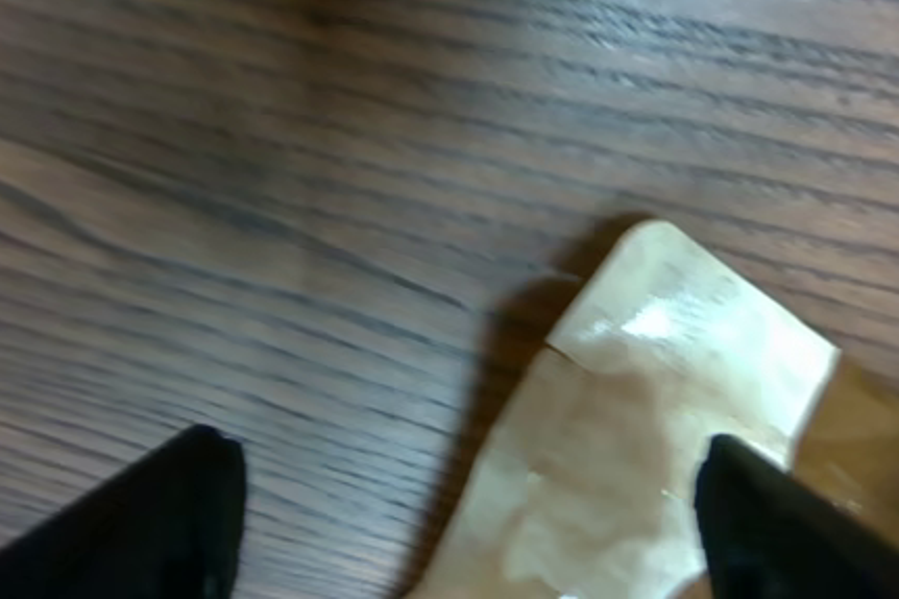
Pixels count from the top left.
Is the packet higher or lower than the gripper's aim point in the wrist camera, and by what distance? Roughly is fine. Reply in plain English. Answer: Shift 3 mm up to line up.
What is the remaining forward travel for the fingers to reach the packet? Roughly is fine. Reply in plain English. Answer: 19 mm forward.
How much lateral travel brings the tool tip in line with the packet? Roughly is fine. Reply in plain English. Answer: 36 mm right, more or less.
